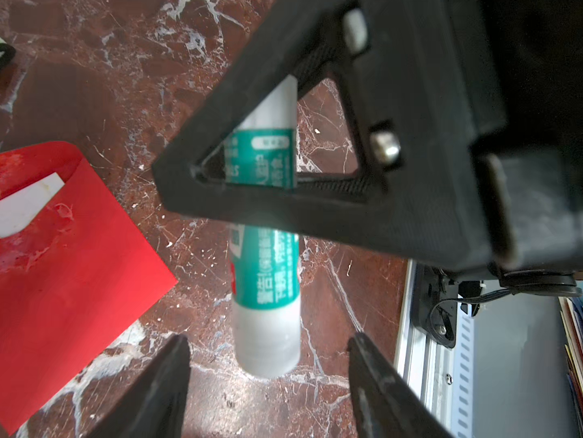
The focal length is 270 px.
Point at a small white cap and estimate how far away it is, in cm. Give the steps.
Pixel: (267, 330)
Opposite edges: (265, 309), (271, 378)
Span in pixels = √((271 - 265)² + (378 - 309)²) = 69 px
Actual span ≈ 2.2 cm
Depth = focal length · actual span / span in pixels = 270 · 2.2 / 69 = 8.6 cm
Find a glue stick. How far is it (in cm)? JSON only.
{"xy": [261, 144], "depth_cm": 7.7}
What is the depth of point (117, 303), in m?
0.185
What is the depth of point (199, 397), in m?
0.195
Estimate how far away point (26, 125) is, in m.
0.189
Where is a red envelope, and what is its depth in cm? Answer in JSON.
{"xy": [23, 303], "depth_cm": 16.1}
